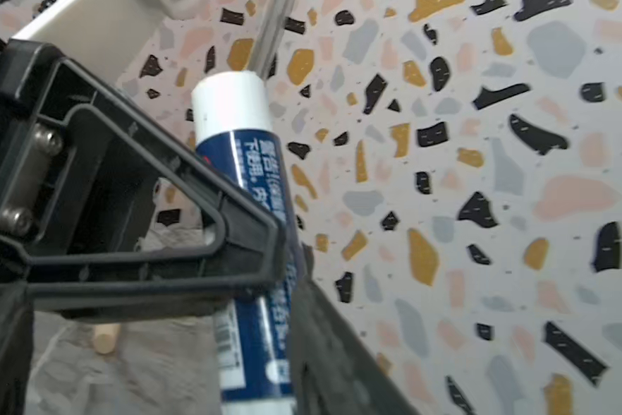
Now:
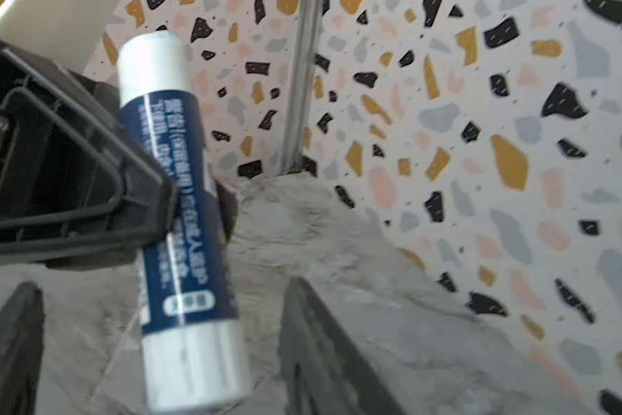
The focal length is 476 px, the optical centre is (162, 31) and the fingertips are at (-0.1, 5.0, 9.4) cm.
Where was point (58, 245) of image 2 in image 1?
[132, 289]
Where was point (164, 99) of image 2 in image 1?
[258, 140]
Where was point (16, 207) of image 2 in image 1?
[61, 242]
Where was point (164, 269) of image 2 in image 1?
[266, 328]
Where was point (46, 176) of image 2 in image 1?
[88, 209]
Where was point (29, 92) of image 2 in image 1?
[98, 111]
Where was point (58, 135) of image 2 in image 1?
[118, 163]
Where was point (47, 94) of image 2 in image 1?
[121, 115]
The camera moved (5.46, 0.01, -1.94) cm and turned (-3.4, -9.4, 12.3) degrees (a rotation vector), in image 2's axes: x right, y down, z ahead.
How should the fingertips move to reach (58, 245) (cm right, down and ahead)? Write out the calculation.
Match in image 1: (132, 289)
Lens distortion: small
With the camera's turn undone = (132, 289) rotated by (3.4, 9.4, -12.3) degrees = (261, 249)
Shift in x = 261 - 58 = 203 px
Pixels from centre = 261 - 162 = 99 px
Depth = (focal length · move right - pixels from centre · move ahead) / shift = (476 · 5.46 - 99 · (-1.94)) / 203 = (2598.96 - (-192.06)) / 203 = 2791.02 / 203 = 13.7 cm
Right of the camera ≈ -3.0 cm
Down from the camera ≈ 5.8 cm
Offset = (right, down, depth) - fingertips = (-3.0, 5.8, 13.7) - (-0.1, 5.0, 9.4) = (-2.9, 0.8, 4.3) cm
Between the fingers? no
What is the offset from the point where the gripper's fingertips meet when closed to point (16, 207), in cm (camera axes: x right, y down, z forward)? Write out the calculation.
Match in image 1: (61, 242)
Lens distortion: small
With the camera's turn undone = (61, 242) rotated by (3.4, 9.4, -12.3) degrees = (184, 214)
Shift in x = 184 - 16 = 168 px
Pixels from centre = 184 - 162 = 22 px
Depth = (focal length · move right - pixels from centre · move ahead) / shift = (476 · 5.46 - 22 · (-1.94)) / 168 = (2598.96 - (-42.68)) / 168 = 2641.64 / 168 = 15.7 cm
Right of the camera ≈ -4.8 cm
Down from the camera ≈ 5.4 cm
Offset = (right, down, depth) - fingertips = (-4.8, 5.4, 15.7) - (-0.1, 5.0, 9.4) = (-4.7, 0.4, 6.3) cm
Between the fingers? no
